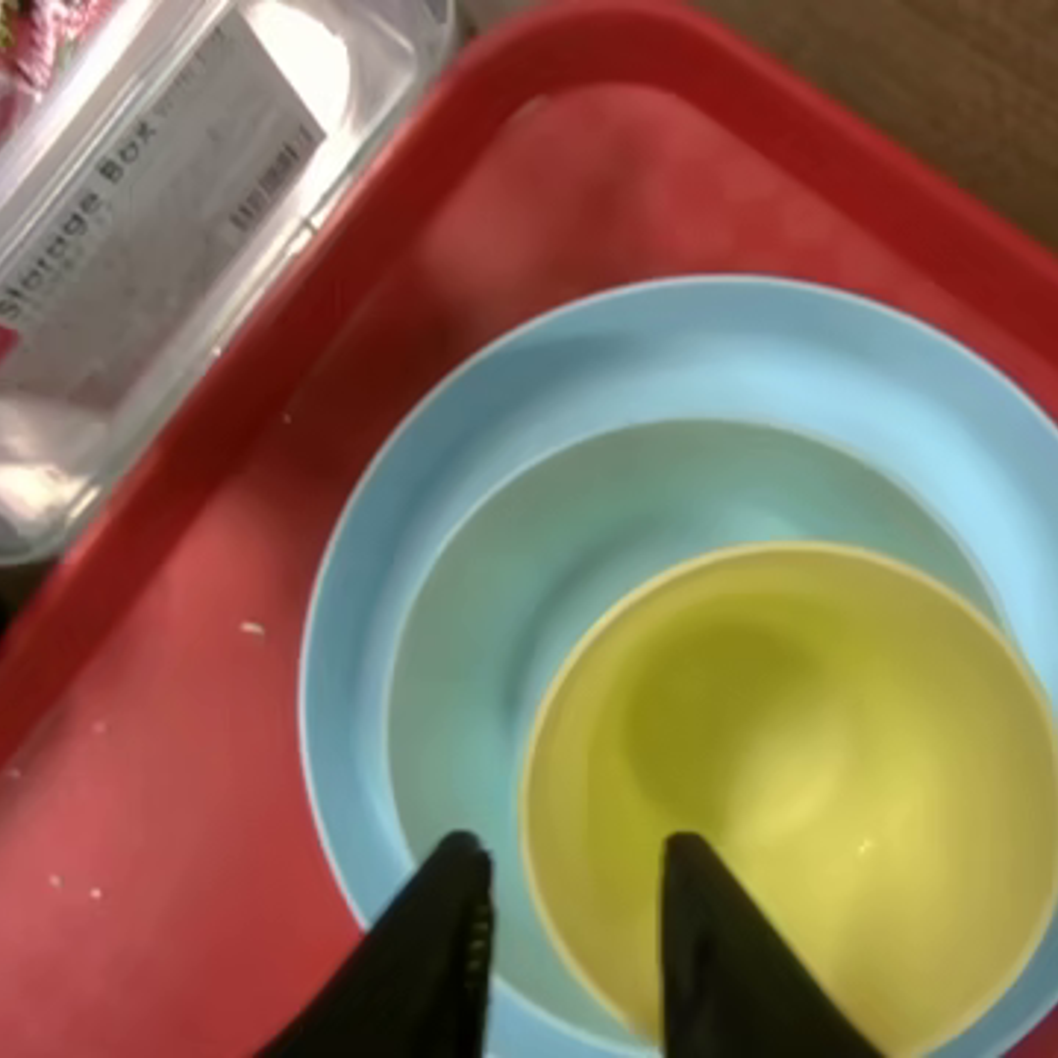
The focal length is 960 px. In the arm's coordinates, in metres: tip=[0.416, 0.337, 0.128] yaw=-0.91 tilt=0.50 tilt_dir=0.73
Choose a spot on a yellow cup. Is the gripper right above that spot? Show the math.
Yellow cup: at (886, 868)
Going straight down, the gripper lands at: (588, 772)
Gap right in the image ≈ 0.047 m
Gap up in the image ≈ -0.015 m
Image right, in the arm's axes = (cos(yaw), sin(yaw)) = (cos(-0.91), sin(-0.91)) = (0.614, -0.790)
Image up, in the arm's axes = (-sin(yaw), cos(yaw)) = (0.790, 0.614)
Move = gap right * image right + gap up * image up = 0.047 * (0.614, -0.790) + (-0.015) * (0.790, 0.614) = (0.017, -0.046) m
Goal = tip + move = (0.416, 0.337) + (0.017, -0.046) = (0.433, 0.291) m
Distance to move = sqrt(0.017^2 + (-0.046)^2) = 0.049 m
Lined up (within 0.02 m)? 0.049 >= 0.02, so no
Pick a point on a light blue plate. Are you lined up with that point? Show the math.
Light blue plate: at (742, 351)
Going straight down, the gripper lands at: (588, 772)
Gap right in the image ≈ 0.033 m
Gap up in the image ≈ 0.085 m
Image right, in the arm's axes = (cos(yaw), sin(yaw)) = (cos(-0.91), sin(-0.91)) = (0.614, -0.790)
Image up, in the arm's axes = (-sin(yaw), cos(yaw)) = (0.790, 0.614)
Move = gap right * image right + gap up * image up = 0.033 * (0.614, -0.790) + 0.085 * (0.790, 0.614) = (0.087, 0.026) m
Goal = tip + move = (0.416, 0.337) + (0.087, 0.026) = (0.503, 0.363) m
Distance to move = sqrt(0.087^2 + 0.026^2) = 0.091 m
Lined up (within 0.02 m)? 0.091 >= 0.02, so no
